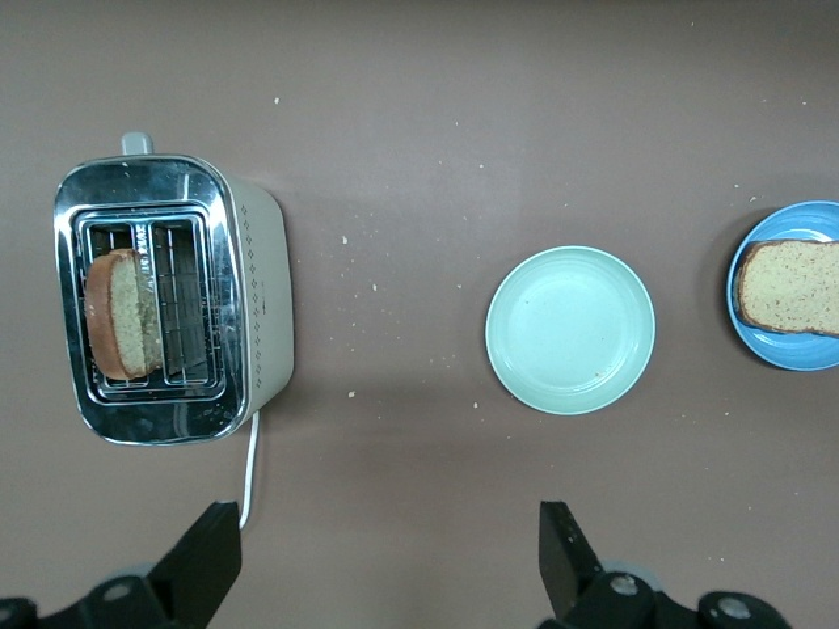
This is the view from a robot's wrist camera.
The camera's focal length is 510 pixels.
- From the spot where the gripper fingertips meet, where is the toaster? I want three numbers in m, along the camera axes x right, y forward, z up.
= (-0.170, 0.252, 0.134)
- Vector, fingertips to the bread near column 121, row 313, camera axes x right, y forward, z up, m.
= (-0.224, 0.227, 0.067)
